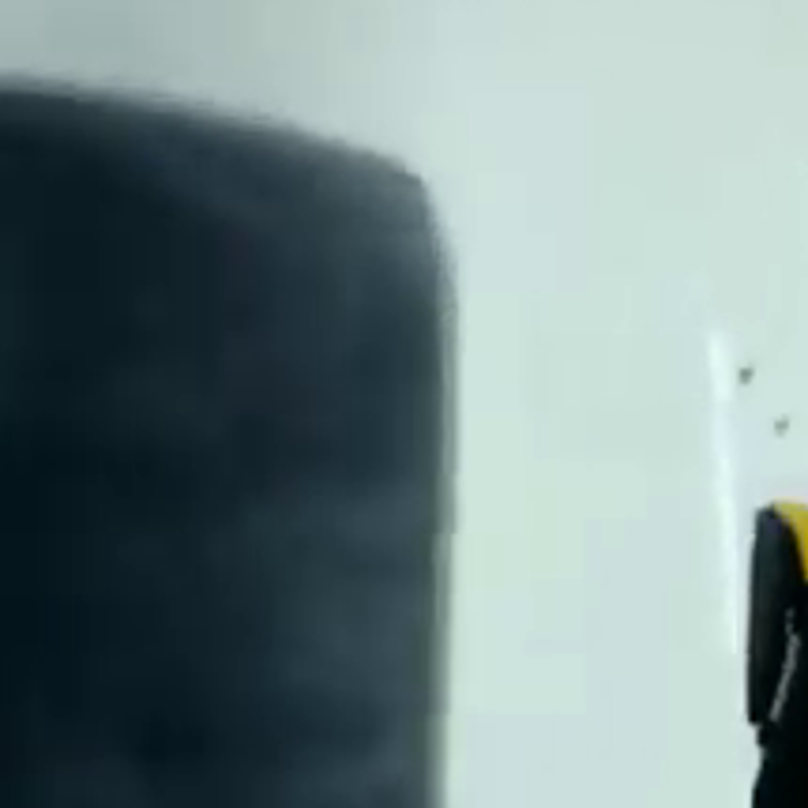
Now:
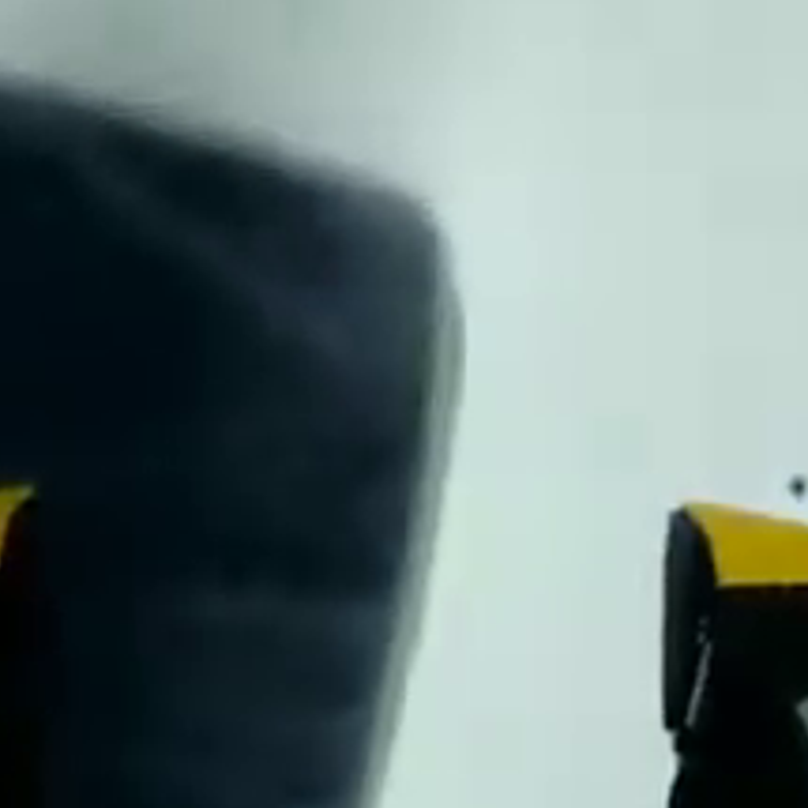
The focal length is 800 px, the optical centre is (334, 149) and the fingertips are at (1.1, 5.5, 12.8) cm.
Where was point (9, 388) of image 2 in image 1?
[73, 355]
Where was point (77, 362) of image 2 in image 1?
[131, 325]
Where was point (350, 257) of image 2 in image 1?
[353, 220]
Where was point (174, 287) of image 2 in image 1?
[210, 252]
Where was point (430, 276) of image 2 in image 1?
[424, 233]
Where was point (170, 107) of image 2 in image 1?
[184, 103]
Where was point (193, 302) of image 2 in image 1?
[227, 264]
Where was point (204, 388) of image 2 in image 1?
[246, 339]
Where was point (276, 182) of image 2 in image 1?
[280, 158]
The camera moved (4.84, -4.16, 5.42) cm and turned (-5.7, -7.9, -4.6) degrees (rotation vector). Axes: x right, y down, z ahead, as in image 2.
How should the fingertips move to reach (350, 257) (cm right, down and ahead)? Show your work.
In image 1: (353, 220)
Lens distortion: small
Corrected for the turn = (353, 220) rotated by (5.7, 7.9, 4.6) degrees = (461, 146)
Disparity in x = 461 - 350 = 111 px
Pixels from centre = 461 - 334 = 127 px
Depth = (focal length * move right - pixels from centre * move ahead) / disparity = (800 * 4.84 - 127 * 5.42) / 111 = (3872 - 688.34) / 111 = 3183.66 / 111 = 28.7 cm
Right of the camera = (x - centre x) * depth / focal length = (350 - 334) * 28.7 / 800 = 0.6 cm
Down from the camera = (y - centre y) * depth / focal length = (257 - 149) * 28.7 / 800 = 3.9 cm
Offset = (right, down, depth) - fingertips = (0.6, 3.9, 28.7) - (1.1, 5.5, 12.8) = (-0.5, -1.6, 15.9) cm
Between the fingers? no
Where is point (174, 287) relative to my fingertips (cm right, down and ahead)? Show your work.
In image 1: (210, 252)
Lens distortion: small
Corrected for the turn = (210, 252) rotated by (5.7, 7.9, 4.6) degrees = (317, 165)
Disparity in x = 317 - 174 = 143 px
Pixels from centre = 317 - 334 = -17 px
Depth = (focal length * move right - pixels from centre * move ahead) / disparity = (800 * 4.84 - (-17) * 5.42) / 143 = (3872 - (-92.14)) / 143 = 3964.14 / 143 = 27.7 cm
Right of the camera ≈ -5.7 cm
Down from the camera ≈ 4.9 cm
Offset = (right, down, depth) - fingertips = (-5.7, 4.9, 27.7) - (1.1, 5.5, 12.8) = (-6.8, -0.6, 14.9) cm
Between the fingers? no
